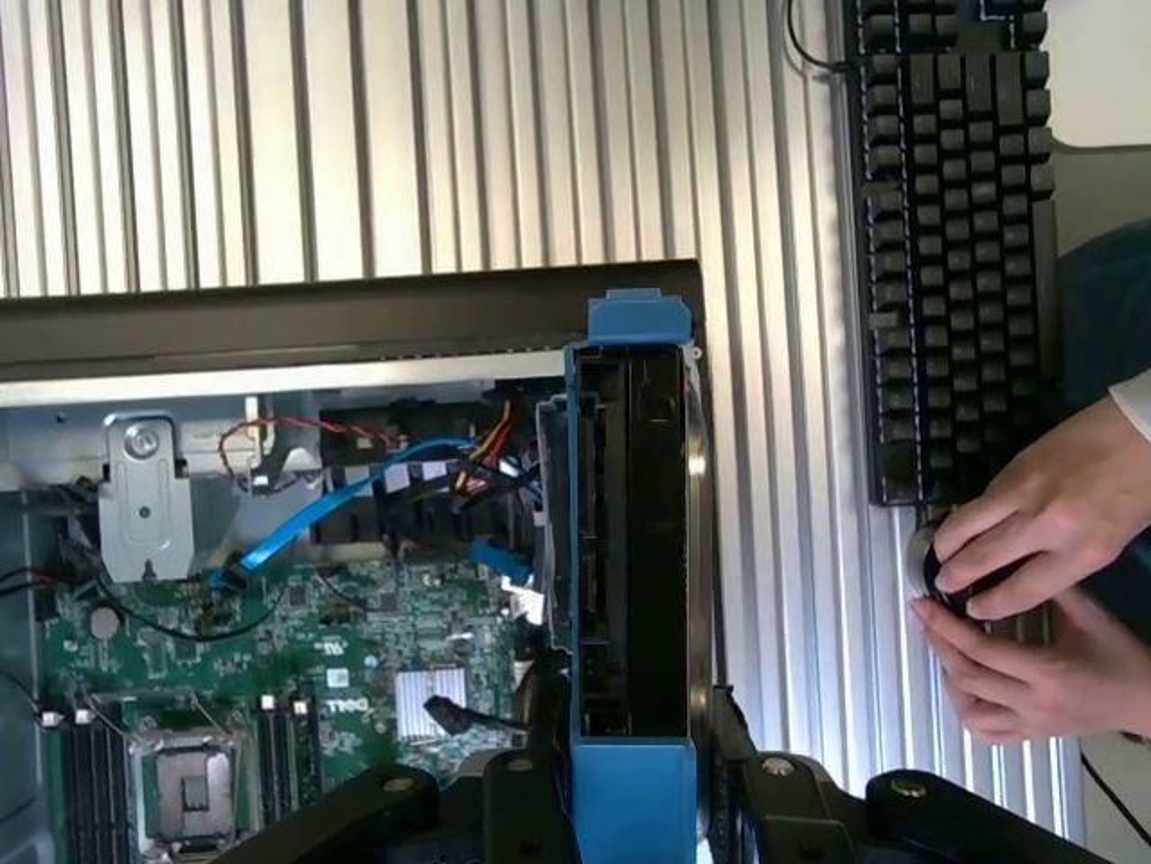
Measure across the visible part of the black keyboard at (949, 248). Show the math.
Actual span ≈ 12.1 cm
Endpoints: (860, 254), (1054, 243)
Span in pixels = √((1054 - 860)² + (254 - 243)²) = 194 px
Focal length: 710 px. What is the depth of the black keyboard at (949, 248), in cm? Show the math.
Distance from the camera = focal length · actual span / span in pixels = 710 · 12.1 / 194 = 44.3 cm
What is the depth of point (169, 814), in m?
0.452
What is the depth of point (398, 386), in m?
0.308
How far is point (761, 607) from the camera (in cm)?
48.1
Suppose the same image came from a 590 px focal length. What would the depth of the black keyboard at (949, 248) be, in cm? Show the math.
Distance from the camera = focal length · actual span / span in pixels = 590 · 12.1 / 194 = 36.8 cm
